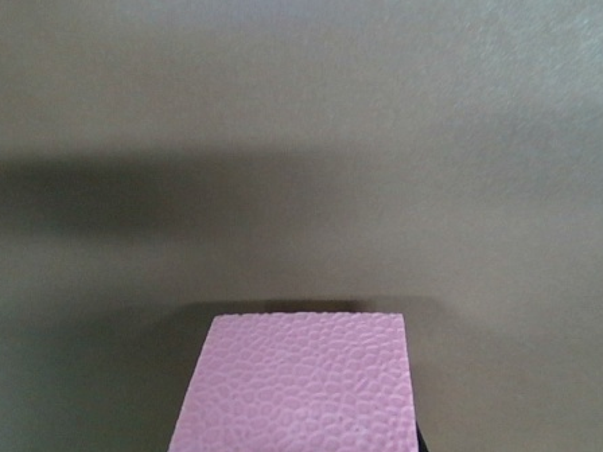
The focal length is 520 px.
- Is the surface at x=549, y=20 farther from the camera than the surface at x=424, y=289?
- No
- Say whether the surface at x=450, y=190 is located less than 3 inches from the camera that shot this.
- No
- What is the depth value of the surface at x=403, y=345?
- 5.6 inches
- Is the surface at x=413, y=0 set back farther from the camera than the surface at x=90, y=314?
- No
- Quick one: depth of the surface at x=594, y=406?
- 7.2 inches
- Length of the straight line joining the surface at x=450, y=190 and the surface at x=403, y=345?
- 2.3 inches
